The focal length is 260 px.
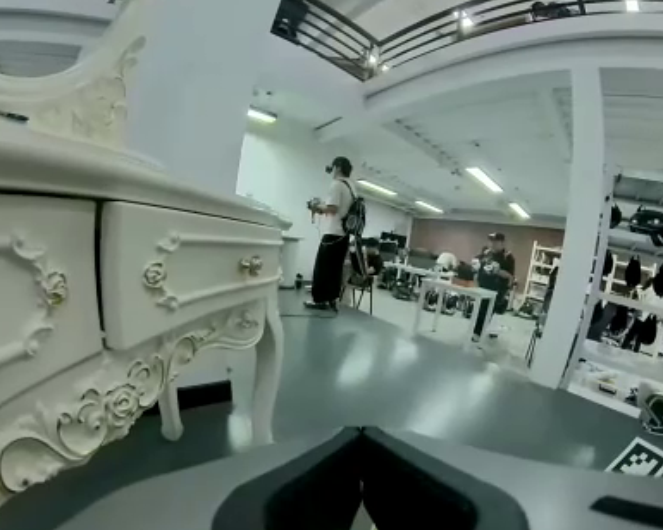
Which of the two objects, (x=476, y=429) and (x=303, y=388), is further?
(x=303, y=388)

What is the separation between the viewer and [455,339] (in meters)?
3.098

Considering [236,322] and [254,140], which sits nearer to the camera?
[236,322]

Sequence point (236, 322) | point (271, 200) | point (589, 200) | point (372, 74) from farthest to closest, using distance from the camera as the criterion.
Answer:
1. point (271, 200)
2. point (372, 74)
3. point (589, 200)
4. point (236, 322)

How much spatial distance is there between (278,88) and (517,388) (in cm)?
381.1

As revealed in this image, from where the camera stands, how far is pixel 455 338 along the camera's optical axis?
125.90 inches

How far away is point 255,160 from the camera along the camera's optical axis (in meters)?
3.721

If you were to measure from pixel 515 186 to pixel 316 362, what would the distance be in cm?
531.1

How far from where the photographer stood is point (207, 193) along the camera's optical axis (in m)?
0.285

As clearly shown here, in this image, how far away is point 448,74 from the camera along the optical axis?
2.112 meters

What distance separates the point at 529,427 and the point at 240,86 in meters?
1.959

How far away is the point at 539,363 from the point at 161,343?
205.1 centimetres

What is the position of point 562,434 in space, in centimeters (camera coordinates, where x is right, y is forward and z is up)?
(112.4, 81.7, -80.0)

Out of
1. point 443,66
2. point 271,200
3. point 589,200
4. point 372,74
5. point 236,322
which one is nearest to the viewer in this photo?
point 236,322

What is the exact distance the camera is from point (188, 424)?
81.5 cm

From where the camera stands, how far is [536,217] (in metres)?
4.984

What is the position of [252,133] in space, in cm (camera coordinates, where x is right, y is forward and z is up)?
(-115.3, 361.6, 191.9)

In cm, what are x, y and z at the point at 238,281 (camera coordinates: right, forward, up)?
(-13.2, 36.3, -2.1)

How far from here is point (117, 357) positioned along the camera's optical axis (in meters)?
0.188

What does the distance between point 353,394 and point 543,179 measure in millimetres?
4932

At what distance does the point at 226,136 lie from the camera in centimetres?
89.1

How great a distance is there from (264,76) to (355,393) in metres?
3.284

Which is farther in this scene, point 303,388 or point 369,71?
point 369,71
